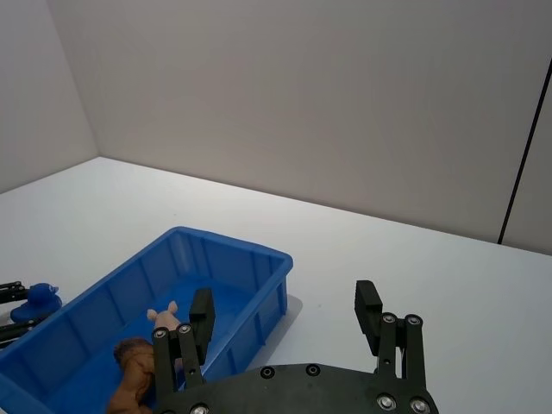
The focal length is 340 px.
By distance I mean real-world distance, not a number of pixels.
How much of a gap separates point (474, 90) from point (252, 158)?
37.4 cm

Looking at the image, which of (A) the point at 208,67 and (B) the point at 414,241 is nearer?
(B) the point at 414,241

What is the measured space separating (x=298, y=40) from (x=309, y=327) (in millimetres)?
399

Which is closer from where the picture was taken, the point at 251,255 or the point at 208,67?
the point at 251,255

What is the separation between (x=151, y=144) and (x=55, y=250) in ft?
1.073

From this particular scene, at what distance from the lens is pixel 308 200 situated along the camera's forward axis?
2.038ft

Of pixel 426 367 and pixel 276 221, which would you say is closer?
pixel 426 367

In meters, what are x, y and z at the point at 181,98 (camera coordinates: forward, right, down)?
(0.670, -0.184, -0.215)

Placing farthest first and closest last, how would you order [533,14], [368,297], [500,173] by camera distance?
[500,173]
[533,14]
[368,297]

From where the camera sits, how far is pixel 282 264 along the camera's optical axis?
36.5 centimetres

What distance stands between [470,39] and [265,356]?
42.1cm

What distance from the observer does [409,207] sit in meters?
0.523

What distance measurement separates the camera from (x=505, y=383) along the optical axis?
0.305m

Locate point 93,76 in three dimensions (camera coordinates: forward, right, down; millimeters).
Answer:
(788, -424, -307)

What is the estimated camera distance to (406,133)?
475 millimetres

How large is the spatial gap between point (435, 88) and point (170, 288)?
0.427 metres

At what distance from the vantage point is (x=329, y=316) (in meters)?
0.389

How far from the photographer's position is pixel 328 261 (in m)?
0.472

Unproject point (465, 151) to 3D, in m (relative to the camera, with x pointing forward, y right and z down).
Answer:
(0.443, 0.250, -0.074)

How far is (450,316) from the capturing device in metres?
0.373

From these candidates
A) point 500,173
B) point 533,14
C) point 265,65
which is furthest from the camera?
point 265,65

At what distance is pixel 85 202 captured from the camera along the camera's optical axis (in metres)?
0.699

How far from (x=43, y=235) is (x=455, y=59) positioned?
2.306 ft
